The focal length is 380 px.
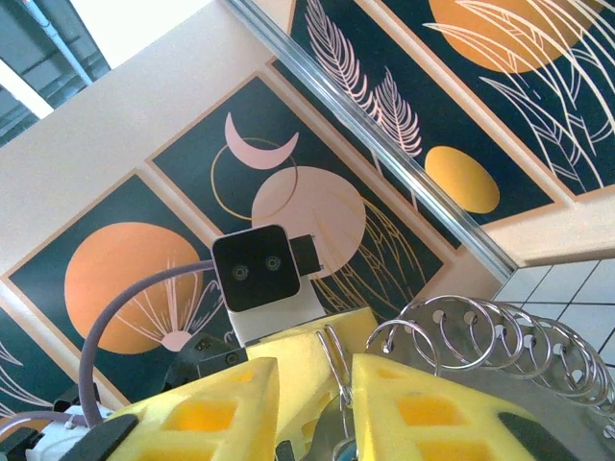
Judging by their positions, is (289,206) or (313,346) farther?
(289,206)

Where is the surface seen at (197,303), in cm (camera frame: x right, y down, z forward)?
(-22.2, 14.0, 76.6)

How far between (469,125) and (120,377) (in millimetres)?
794

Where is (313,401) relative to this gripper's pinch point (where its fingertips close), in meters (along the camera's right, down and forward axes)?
(0.000, 0.016, 0.021)

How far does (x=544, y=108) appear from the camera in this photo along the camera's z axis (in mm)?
533

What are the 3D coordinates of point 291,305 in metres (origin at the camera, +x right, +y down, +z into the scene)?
(-0.008, 0.039, 0.207)

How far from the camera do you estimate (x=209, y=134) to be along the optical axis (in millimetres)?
827

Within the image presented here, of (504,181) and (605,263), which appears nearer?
(605,263)

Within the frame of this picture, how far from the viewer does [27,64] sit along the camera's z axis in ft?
8.087

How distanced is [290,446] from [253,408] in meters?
0.064

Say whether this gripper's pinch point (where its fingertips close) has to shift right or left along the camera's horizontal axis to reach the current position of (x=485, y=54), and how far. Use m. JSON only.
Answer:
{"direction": "right", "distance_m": 0.254}

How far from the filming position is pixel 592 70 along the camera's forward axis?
45.4cm

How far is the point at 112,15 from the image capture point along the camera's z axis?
183.8 centimetres

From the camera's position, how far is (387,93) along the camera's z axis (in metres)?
0.758

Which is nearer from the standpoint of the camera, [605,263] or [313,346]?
[313,346]

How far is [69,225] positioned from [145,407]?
0.813 meters

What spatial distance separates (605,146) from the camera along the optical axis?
20.01 inches

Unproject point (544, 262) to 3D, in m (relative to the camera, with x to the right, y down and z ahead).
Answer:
(0.489, 0.058, 0.777)

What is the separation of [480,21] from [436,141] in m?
0.265

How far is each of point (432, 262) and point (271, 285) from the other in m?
0.723

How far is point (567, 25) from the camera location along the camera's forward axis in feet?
1.442

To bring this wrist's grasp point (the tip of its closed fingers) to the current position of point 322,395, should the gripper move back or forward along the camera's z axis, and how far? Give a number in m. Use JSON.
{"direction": "forward", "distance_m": 0.020}

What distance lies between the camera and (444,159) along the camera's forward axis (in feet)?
2.545

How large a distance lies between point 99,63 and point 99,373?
2.411 metres

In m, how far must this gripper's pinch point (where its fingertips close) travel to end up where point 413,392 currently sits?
0.029

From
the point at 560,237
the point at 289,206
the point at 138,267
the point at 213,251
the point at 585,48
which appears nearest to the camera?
the point at 213,251

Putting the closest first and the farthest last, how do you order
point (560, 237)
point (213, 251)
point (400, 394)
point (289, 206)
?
1. point (400, 394)
2. point (213, 251)
3. point (560, 237)
4. point (289, 206)
